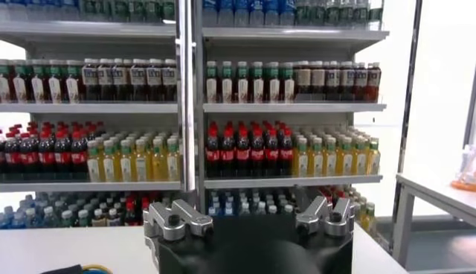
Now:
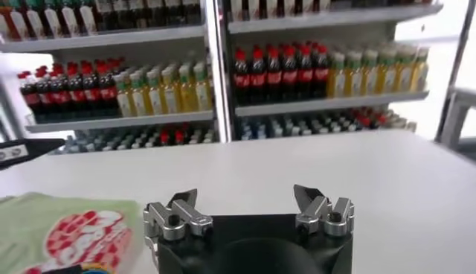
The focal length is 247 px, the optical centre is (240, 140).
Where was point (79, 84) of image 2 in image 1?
[51, 147]
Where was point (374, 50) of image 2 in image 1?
[333, 135]
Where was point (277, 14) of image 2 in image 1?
[247, 99]
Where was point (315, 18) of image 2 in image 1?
[280, 105]
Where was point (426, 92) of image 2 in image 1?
[380, 176]
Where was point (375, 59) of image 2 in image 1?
[334, 143]
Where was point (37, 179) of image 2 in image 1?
out of view
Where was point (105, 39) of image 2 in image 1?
[86, 108]
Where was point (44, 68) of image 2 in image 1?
[19, 126]
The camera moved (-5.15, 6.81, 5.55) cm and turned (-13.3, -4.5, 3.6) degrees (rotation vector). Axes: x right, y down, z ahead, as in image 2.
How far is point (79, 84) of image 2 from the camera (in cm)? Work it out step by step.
Same point in image 1: (51, 147)
Lens distortion: small
With the camera's turn undone = (51, 147) rotated by (13.3, 4.5, -3.6) degrees = (77, 101)
Shift in y = 101 - 84 = 17 px
Pixels from centre = 101 - 140 = -39 px
Depth = (focal length · move down - pixels from centre · move ahead) / shift = (247 · 6.81 - (-39) · 5.55) / 17 = (1682.07 - (-216.45)) / 17 = 1898.52 / 17 = 111.7 cm
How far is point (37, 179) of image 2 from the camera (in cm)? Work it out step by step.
Same point in image 1: out of view, so can't triangulate
Estimated depth ≈ 52.3 cm
